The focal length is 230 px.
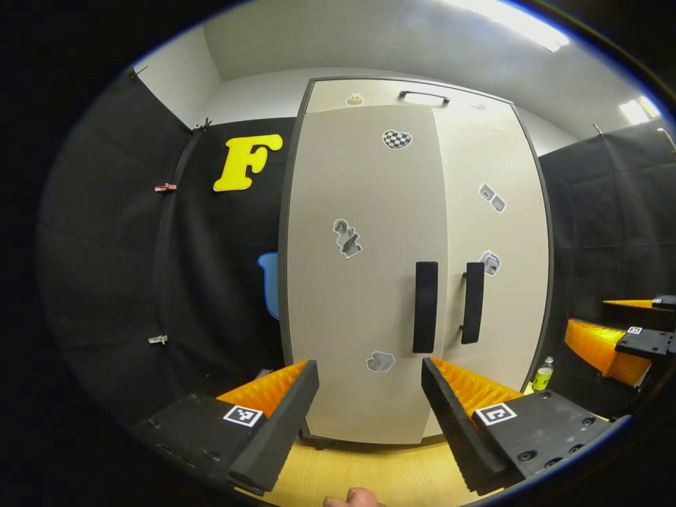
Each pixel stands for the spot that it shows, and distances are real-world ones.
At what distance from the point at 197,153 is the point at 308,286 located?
1.06 metres

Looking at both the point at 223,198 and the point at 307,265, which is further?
the point at 223,198

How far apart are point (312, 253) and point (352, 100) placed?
38.5 centimetres

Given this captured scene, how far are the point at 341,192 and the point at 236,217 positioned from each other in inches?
27.98

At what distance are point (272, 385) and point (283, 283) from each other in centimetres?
25.6

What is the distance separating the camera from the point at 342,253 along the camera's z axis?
13.06 inches

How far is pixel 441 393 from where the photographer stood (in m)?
0.09

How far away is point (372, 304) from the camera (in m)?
0.32

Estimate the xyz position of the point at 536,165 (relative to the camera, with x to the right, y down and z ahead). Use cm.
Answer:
(40.4, -21.6, 29.6)

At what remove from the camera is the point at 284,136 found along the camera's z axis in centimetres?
93.8

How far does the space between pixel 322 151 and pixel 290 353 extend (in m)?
0.39

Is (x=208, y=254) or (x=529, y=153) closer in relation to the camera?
(x=529, y=153)

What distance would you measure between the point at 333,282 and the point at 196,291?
813 mm

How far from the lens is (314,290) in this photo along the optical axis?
339mm

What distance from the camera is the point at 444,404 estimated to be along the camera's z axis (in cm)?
8.0

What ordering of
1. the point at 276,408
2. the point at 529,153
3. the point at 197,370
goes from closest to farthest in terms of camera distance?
the point at 276,408 → the point at 529,153 → the point at 197,370

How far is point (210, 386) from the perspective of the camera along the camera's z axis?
0.79 m

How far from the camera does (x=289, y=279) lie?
0.35m

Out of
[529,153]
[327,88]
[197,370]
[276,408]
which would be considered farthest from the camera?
[197,370]

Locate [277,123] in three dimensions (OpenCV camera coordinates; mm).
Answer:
(-337, -747, 946)

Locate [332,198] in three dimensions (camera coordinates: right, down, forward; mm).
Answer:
(-10, -96, 342)

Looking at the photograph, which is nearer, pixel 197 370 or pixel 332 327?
pixel 332 327

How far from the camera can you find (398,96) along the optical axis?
376mm
